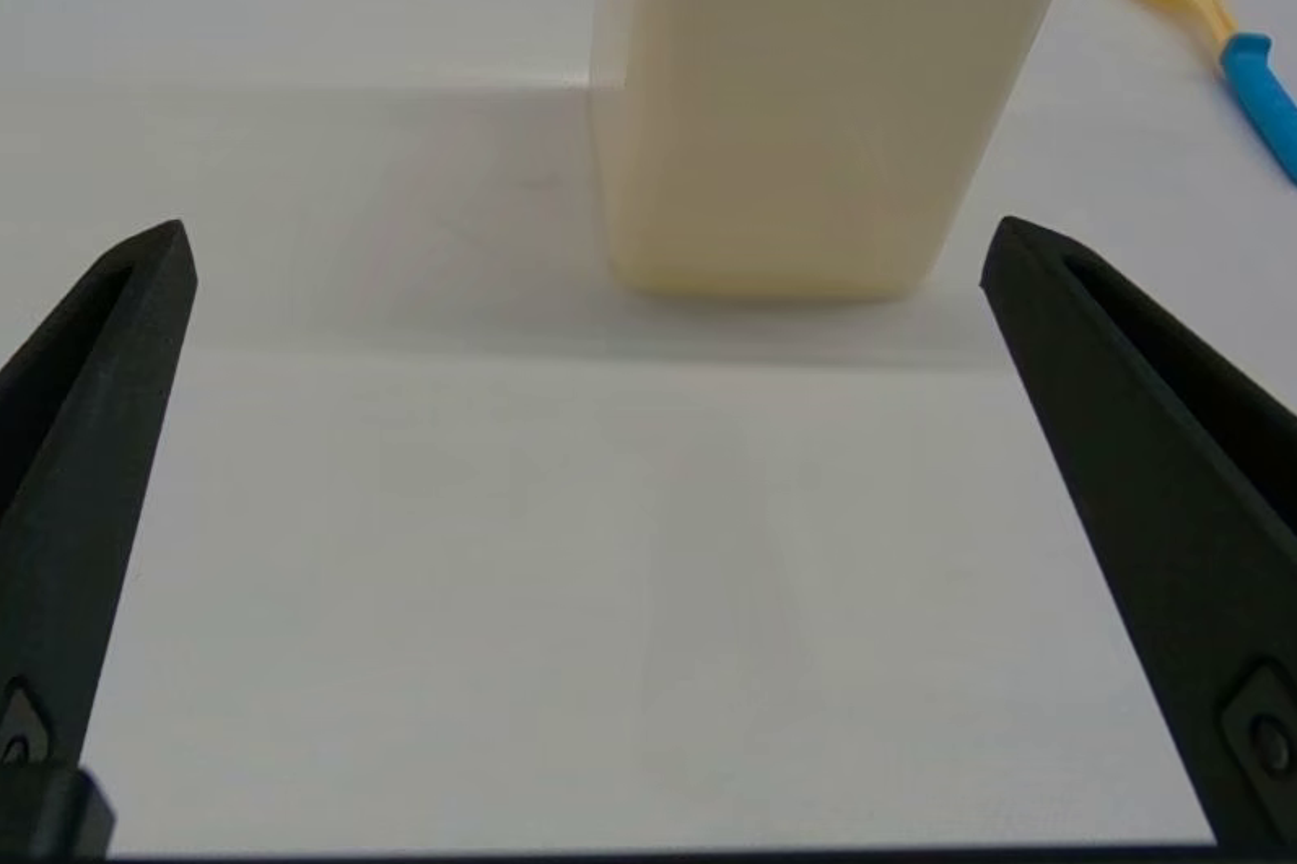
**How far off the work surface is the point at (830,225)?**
2.6 cm.

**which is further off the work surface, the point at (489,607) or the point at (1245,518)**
The point at (1245,518).

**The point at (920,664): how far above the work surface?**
0.0 cm.

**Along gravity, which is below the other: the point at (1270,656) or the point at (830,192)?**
The point at (830,192).

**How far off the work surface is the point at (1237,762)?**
11.2 cm.

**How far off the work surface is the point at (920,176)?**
4.2 cm.

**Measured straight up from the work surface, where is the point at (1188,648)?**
11.3 cm.

